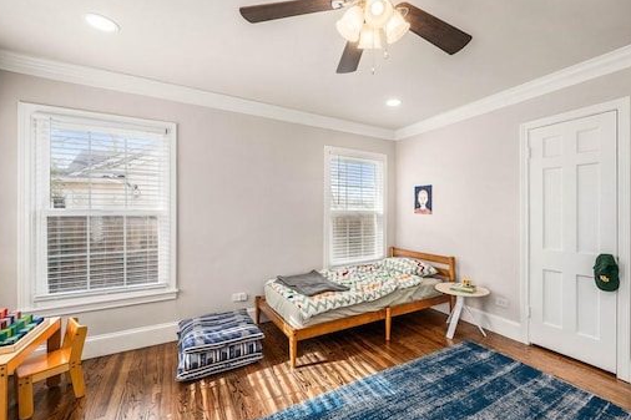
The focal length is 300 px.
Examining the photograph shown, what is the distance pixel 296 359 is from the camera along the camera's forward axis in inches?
105

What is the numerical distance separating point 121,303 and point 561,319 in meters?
4.08

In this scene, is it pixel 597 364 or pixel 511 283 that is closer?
pixel 597 364

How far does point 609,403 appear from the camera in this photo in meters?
1.84

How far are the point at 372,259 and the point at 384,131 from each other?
6.32 ft

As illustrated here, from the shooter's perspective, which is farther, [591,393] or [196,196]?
[196,196]

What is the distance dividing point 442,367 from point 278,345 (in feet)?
5.05

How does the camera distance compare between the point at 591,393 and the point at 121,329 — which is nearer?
the point at 591,393

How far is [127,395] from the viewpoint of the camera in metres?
2.28

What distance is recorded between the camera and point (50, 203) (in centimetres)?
277

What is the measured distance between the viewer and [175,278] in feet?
10.3

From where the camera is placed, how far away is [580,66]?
7.58 feet

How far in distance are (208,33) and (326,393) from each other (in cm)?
272

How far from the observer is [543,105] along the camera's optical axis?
2641mm

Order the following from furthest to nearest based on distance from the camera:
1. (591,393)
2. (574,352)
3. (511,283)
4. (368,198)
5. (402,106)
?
(368,198), (402,106), (511,283), (574,352), (591,393)

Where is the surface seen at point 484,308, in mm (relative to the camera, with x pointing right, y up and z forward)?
(1931, -1115, 3179)

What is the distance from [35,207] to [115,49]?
4.85 feet

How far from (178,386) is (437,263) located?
10.0ft

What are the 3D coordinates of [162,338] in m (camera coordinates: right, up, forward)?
(-1.49, -1.27, 3.10)

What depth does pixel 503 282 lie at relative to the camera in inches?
118

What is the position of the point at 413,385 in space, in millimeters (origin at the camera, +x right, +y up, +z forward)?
(761, -1342, 2194)

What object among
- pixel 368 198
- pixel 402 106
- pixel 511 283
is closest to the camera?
pixel 511 283

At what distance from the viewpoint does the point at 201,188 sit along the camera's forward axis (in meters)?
3.26
